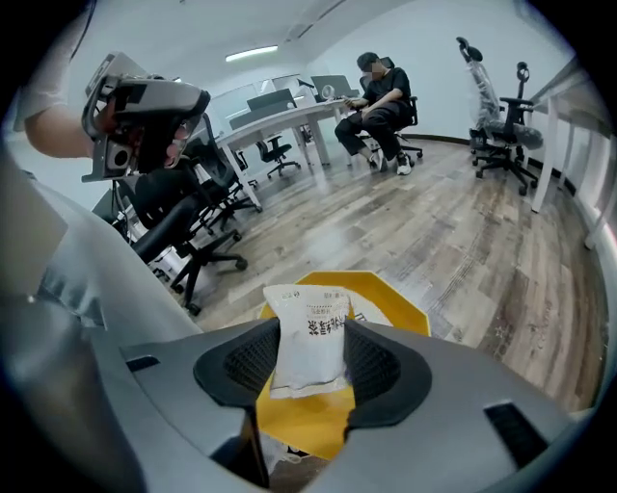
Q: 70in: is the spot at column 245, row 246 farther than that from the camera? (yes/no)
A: no
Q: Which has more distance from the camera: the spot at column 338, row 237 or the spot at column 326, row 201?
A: the spot at column 326, row 201
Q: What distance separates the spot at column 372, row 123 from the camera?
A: 30.2in
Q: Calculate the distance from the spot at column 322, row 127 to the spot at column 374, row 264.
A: 177.9in
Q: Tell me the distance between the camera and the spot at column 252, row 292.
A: 25.1in
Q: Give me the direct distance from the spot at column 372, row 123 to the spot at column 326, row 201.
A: 25.7in
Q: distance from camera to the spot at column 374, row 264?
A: 20.9in
